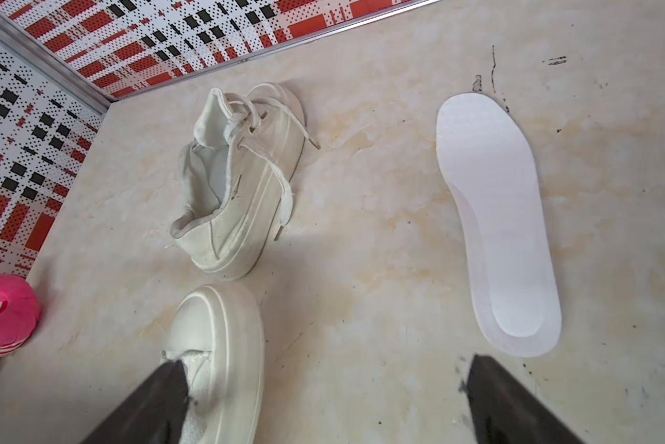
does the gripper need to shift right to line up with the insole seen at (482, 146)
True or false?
True.

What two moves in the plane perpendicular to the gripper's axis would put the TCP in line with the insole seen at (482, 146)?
15.5cm to the right, then 2.8cm down.

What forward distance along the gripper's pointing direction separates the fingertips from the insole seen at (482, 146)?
26.4cm.

